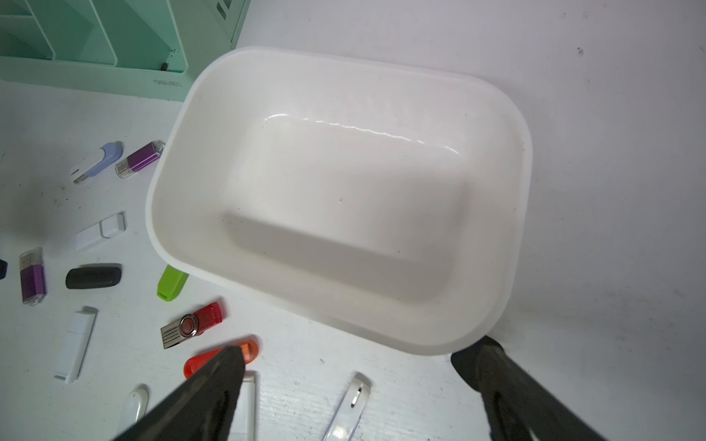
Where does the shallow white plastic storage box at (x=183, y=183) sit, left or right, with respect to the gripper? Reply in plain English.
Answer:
From the hand's current position, the shallow white plastic storage box at (x=183, y=183) is to the left.
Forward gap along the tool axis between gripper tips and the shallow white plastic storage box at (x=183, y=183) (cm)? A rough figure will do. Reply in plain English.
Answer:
Only counting the approach direction, the shallow white plastic storage box at (x=183, y=183) is forward of the fingertip plane by 13 cm.
